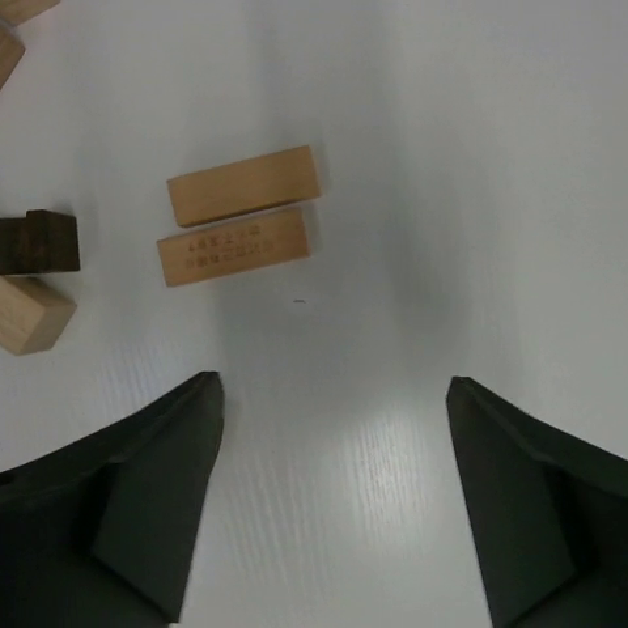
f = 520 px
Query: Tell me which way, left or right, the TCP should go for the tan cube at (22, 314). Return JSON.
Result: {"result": "left"}
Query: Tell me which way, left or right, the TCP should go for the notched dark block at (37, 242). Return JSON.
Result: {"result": "left"}
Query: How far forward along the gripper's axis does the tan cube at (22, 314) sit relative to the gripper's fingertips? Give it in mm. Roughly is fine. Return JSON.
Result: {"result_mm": 87}
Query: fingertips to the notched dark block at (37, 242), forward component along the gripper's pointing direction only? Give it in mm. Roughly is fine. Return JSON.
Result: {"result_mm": 111}
